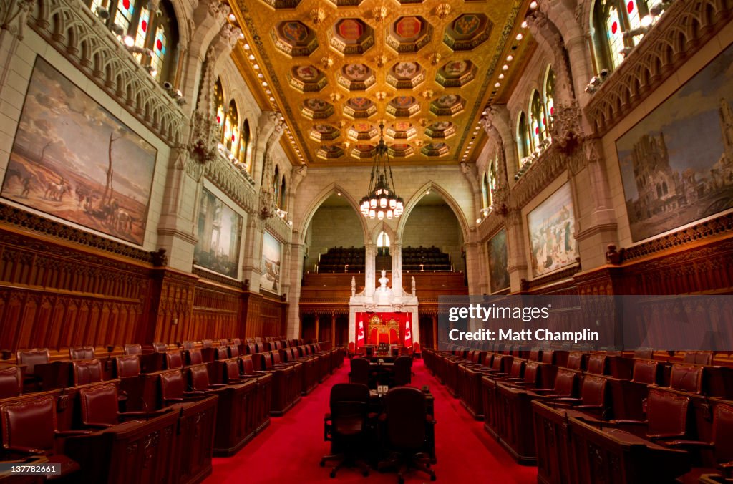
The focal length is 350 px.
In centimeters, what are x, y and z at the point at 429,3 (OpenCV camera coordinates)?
(199, -748, 1097)

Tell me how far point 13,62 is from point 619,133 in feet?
37.5

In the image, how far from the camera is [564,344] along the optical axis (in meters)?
9.51

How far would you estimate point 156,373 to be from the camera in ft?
13.4

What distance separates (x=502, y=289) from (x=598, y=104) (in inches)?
358

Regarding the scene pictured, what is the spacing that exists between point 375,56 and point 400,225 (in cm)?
978

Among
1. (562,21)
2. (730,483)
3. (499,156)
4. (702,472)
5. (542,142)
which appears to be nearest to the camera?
(730,483)

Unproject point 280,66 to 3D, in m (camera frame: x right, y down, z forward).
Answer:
(-3.30, -6.70, 13.40)

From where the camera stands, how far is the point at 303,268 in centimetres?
2472

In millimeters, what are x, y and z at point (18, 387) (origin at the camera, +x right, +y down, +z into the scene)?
(-3127, 1311, 3148)

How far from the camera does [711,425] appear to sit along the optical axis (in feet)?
9.70

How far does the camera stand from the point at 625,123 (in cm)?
773

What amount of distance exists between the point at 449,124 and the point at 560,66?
26.1 ft

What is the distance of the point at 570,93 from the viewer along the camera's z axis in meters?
9.36

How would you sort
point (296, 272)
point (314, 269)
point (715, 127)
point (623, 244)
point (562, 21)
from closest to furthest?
1. point (715, 127)
2. point (623, 244)
3. point (562, 21)
4. point (296, 272)
5. point (314, 269)

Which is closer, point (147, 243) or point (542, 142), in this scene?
point (147, 243)

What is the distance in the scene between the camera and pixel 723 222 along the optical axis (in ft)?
17.5

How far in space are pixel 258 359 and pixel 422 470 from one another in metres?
4.35

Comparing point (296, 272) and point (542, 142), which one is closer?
point (542, 142)

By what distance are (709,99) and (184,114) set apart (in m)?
11.3

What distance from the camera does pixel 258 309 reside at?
1525cm

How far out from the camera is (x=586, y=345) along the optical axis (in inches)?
331

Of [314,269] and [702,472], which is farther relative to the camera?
[314,269]
